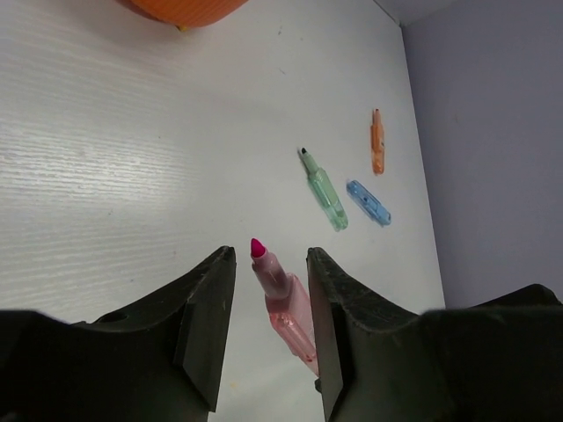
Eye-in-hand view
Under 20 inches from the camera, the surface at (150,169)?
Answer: yes
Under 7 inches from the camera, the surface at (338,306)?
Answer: yes
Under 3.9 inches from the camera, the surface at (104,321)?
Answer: yes
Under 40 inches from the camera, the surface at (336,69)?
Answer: yes
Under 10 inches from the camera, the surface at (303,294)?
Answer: yes
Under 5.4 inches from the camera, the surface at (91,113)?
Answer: no
